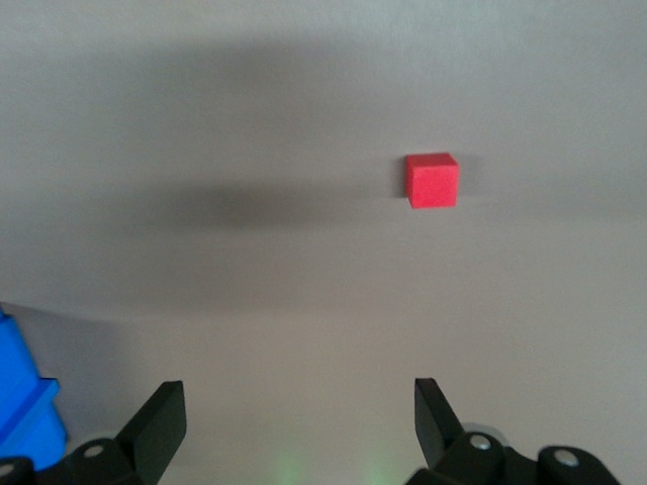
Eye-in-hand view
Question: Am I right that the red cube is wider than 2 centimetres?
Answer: yep

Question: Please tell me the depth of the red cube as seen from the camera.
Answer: roughly 30.1 centimetres

